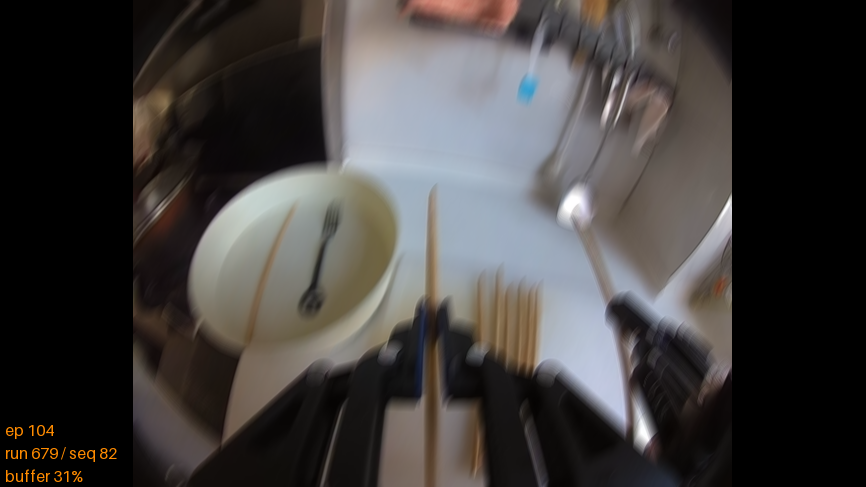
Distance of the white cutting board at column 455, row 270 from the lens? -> I'd estimate 302 mm.
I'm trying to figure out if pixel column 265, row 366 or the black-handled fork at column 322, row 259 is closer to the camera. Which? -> Pixel column 265, row 366 is closer.
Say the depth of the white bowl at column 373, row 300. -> 194 mm or so.
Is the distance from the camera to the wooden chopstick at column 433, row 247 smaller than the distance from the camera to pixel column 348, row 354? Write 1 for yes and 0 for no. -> 1
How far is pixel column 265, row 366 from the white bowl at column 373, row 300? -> Estimated: 164 mm.
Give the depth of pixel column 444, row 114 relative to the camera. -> 390 mm.
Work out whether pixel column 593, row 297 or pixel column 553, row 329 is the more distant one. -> Probably pixel column 593, row 297.
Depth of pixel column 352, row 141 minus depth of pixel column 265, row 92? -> It's 171 mm deeper.
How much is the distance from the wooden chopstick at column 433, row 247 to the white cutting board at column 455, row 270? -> That's roughly 152 mm.
